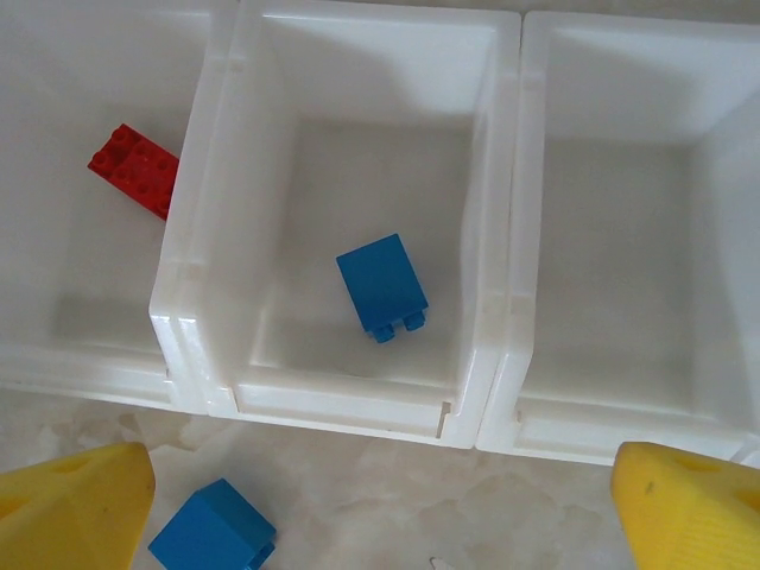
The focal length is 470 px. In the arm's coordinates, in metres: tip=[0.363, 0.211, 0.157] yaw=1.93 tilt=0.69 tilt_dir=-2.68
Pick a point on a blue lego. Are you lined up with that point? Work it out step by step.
Blue lego: at (217, 533)
Spot straight below the gripper: (403, 430)
Gap right in the picture ≈ -0.082 m
Gap up in the picture ≈ -0.044 m
Picture right, in the arm's axes = (cos(yaw), sin(yaw)) = (cos(1.93), sin(1.93)) = (-0.352, 0.936)
Picture up, in the arm's axes = (-sin(yaw), cos(yaw)) = (-0.936, -0.352)
Move = gap right × picture right + gap up × picture up = -0.082 × (-0.352, 0.936) + (-0.044) × (-0.936, -0.352) = (0.070, -0.061) m
New position = tip + move = (0.363, 0.211) + (0.070, -0.061) = (0.433, 0.150) m
Distance to move = √(0.070² + (-0.061)²) = 0.093 m
Lined up (within 0.02 m)? 0.093 ≥ 0.02, so no
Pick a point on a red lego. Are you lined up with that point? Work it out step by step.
Red lego: at (133, 163)
Spot straight below the gripper: (403, 430)
Gap right in the picture ≈ -0.144 m
Gap up in the picture ≈ 0.137 m
Picture right, in the arm's axes = (cos(yaw), sin(yaw)) = (cos(1.93), sin(1.93)) = (-0.352, 0.936)
Picture up, in the arm's axes = (-sin(yaw), cos(yaw)) = (-0.936, -0.352)
Move = gap right × picture right + gap up × picture up = -0.144 × (-0.352, 0.936) + 0.137 × (-0.936, -0.352) = (-0.078, -0.183) m
New position = tip + move = (0.363, 0.211) + (-0.078, -0.183) = (0.285, 0.028) m
Distance to move = √((-0.078)² + (-0.183)²) = 0.199 m
Lined up (within 0.02 m)? 0.199 ≥ 0.02, so no
